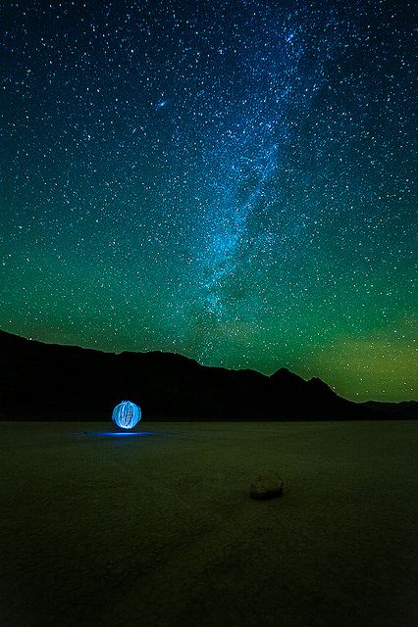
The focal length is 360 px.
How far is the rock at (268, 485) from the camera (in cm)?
364.6
